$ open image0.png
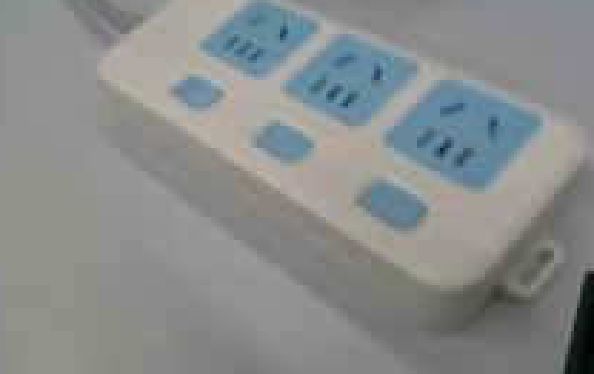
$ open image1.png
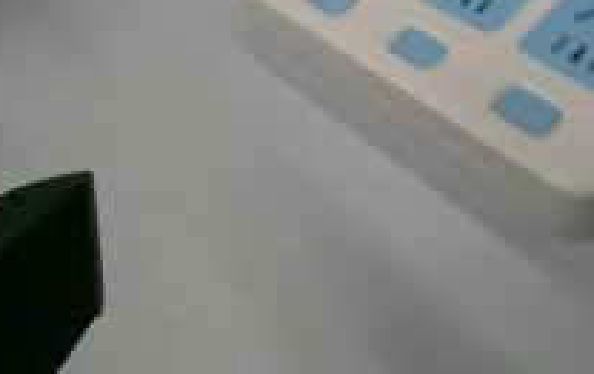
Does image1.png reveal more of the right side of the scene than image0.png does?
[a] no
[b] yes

a

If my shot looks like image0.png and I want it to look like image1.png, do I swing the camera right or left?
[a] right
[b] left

b

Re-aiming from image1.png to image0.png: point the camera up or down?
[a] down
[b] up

b

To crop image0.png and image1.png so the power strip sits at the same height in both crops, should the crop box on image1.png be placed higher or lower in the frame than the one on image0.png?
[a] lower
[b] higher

b

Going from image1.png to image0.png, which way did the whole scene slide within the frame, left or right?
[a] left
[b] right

a

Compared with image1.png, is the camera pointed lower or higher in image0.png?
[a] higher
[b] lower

a

